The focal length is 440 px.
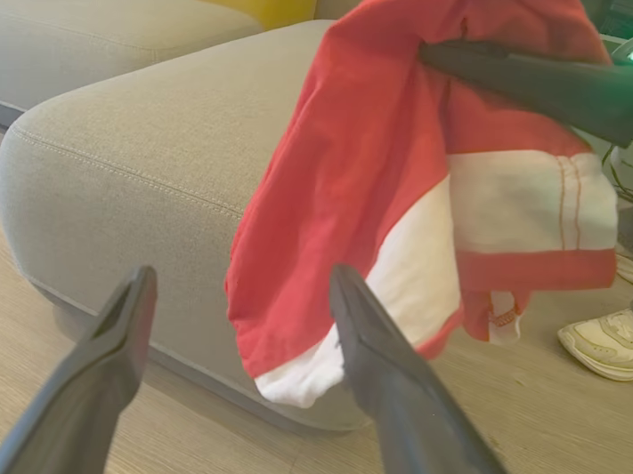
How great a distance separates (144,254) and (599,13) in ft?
5.134

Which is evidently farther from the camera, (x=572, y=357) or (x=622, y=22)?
(x=622, y=22)

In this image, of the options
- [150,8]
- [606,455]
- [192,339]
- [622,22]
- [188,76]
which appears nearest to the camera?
[192,339]

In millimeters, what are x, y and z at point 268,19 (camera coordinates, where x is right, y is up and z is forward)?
(-158, 709, 1376)

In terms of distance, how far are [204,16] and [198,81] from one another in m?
0.614

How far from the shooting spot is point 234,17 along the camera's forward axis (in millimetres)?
1172

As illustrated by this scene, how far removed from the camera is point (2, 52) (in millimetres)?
960

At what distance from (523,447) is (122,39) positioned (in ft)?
3.438

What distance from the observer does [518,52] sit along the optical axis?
165 mm

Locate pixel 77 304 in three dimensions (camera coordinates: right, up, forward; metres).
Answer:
(-0.333, -0.095, 0.566)

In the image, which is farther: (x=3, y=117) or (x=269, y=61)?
(x=3, y=117)

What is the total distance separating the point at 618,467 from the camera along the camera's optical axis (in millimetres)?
683

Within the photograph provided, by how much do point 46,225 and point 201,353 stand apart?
255mm

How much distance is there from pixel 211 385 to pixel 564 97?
524 millimetres

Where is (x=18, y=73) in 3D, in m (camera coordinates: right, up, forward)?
(-0.744, 0.411, 0.973)

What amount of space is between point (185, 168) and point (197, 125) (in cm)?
7.4

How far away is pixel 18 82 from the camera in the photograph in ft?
3.239

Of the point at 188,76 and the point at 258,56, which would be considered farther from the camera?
the point at 258,56

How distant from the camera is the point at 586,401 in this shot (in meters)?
0.774

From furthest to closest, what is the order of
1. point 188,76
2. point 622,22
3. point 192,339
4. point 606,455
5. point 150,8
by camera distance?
1. point 622,22
2. point 150,8
3. point 606,455
4. point 188,76
5. point 192,339

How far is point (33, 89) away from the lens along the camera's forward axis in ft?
3.222

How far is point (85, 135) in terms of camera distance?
0.477 meters

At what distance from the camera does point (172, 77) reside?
59.8 centimetres
